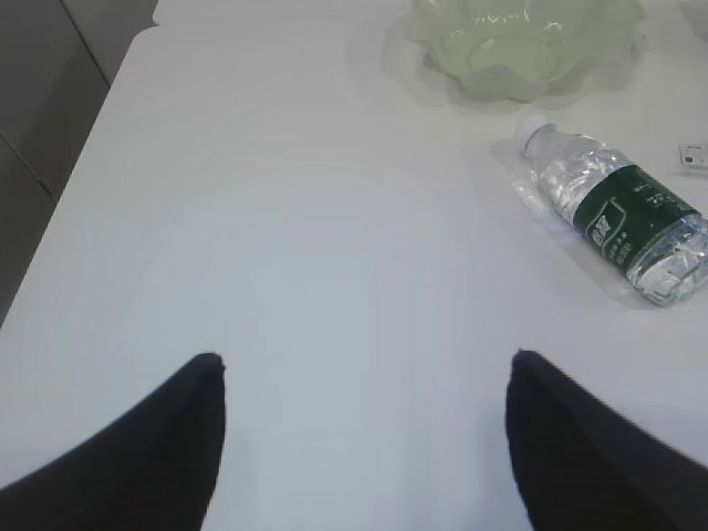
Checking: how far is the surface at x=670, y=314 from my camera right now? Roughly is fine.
37 cm
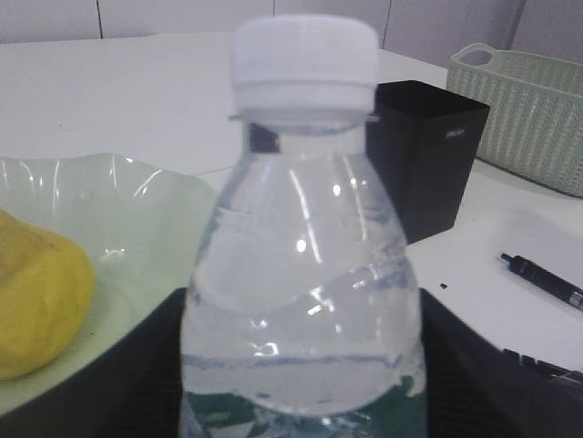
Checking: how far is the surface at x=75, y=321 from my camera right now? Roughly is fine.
21 cm
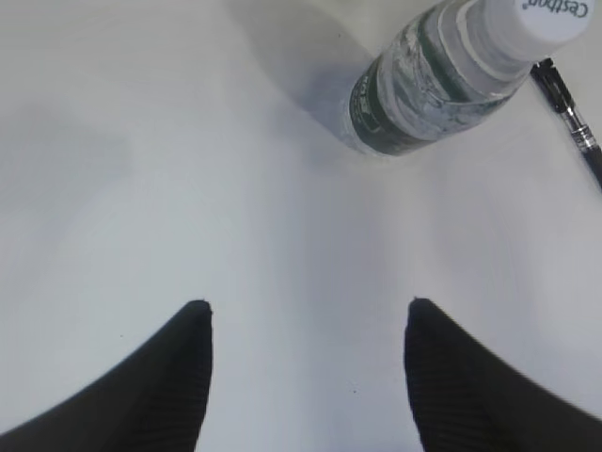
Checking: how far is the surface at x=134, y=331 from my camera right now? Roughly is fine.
29 cm
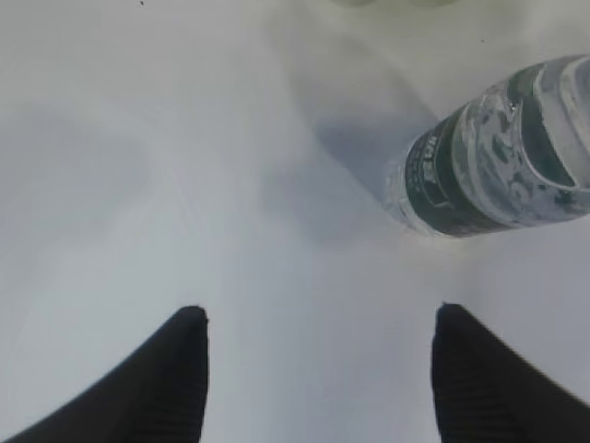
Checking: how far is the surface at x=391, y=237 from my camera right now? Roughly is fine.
29 cm
